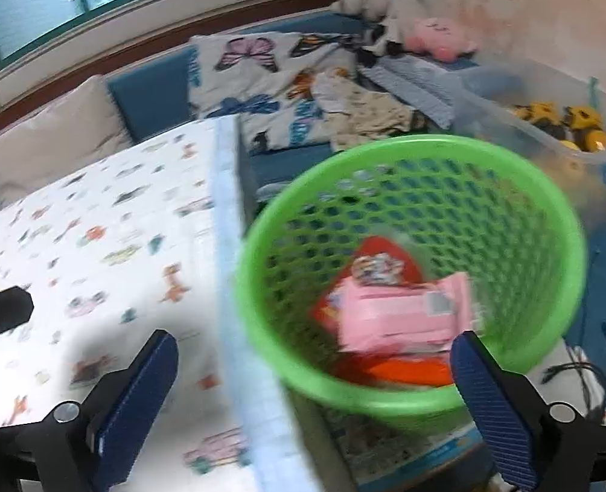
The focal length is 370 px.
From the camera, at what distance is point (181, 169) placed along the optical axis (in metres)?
0.500

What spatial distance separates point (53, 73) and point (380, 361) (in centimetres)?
215.3

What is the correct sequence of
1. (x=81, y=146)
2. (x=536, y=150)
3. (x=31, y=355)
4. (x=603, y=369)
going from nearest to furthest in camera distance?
(x=31, y=355) < (x=603, y=369) < (x=536, y=150) < (x=81, y=146)

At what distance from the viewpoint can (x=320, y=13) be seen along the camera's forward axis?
1224 mm

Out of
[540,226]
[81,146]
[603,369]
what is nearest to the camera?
[540,226]

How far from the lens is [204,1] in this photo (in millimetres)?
1582

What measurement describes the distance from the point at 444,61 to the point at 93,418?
1176 mm

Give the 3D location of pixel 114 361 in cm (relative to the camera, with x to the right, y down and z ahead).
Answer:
(-15.8, 9.7, 27.3)

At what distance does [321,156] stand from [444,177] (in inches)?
28.46

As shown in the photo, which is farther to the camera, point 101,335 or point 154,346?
point 101,335

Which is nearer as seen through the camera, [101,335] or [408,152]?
[101,335]

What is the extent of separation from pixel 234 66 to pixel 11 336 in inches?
41.92

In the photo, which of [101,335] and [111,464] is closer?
[111,464]

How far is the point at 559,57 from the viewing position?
25.29 inches

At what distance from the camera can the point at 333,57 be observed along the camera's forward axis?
1155 millimetres

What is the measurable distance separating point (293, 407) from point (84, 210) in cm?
43.8

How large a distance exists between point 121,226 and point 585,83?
36.65 inches

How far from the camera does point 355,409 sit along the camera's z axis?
19.0 centimetres

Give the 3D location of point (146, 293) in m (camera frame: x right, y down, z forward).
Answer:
(-0.146, 0.045, 0.326)

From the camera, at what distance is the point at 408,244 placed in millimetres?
344

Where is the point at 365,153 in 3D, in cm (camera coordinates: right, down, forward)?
(6.2, -9.2, 35.7)

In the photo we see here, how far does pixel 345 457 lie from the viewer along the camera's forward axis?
15.70 inches

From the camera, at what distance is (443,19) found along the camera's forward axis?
0.953m
